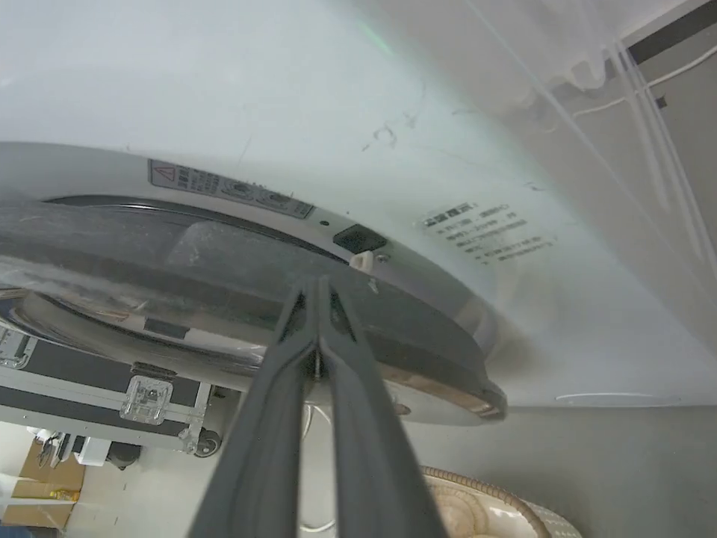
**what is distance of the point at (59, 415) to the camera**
about 759mm

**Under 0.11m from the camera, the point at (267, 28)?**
yes

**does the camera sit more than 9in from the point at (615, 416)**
yes

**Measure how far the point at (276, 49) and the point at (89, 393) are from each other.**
about 1010mm

